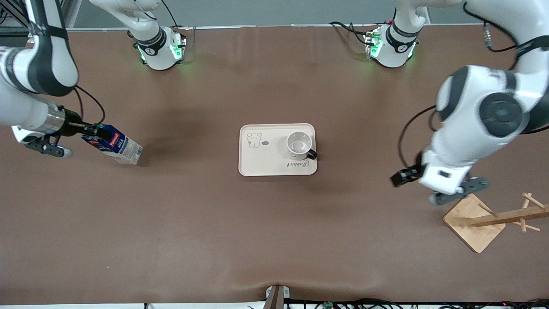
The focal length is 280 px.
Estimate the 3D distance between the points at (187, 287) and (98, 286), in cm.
30.6
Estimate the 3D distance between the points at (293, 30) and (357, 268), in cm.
106.2
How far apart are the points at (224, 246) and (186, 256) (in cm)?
13.8
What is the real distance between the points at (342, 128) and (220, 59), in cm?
63.9
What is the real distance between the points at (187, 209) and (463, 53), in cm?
138.2
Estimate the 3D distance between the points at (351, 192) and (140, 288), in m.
0.822
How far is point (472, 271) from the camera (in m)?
0.966
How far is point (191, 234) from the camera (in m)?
1.032
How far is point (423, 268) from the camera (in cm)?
97.2
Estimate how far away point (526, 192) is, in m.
1.056
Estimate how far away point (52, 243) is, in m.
1.025
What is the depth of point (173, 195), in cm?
108.2
